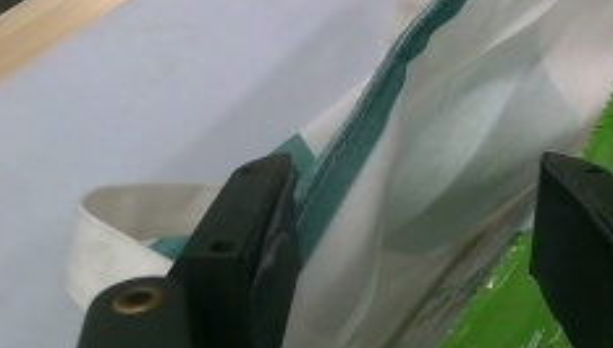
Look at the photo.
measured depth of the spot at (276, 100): 0.327 meters
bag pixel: (423, 71)
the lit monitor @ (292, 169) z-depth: lit monitor not visible
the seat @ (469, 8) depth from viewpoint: no seat visible
